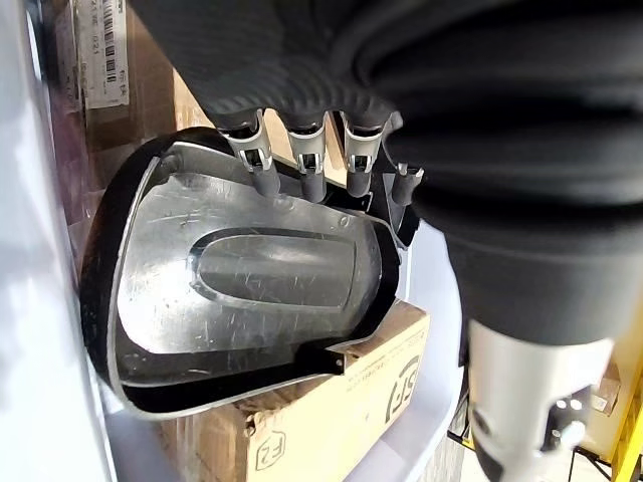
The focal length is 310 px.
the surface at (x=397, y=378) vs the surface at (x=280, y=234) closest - The surface at (x=280, y=234)
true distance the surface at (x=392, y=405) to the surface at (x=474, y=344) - 36 centimetres
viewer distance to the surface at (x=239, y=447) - 21 centimetres
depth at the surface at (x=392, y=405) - 39 centimetres
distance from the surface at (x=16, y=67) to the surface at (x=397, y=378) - 40 centimetres
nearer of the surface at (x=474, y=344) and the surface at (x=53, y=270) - The surface at (x=474, y=344)
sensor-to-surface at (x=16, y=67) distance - 10 centimetres
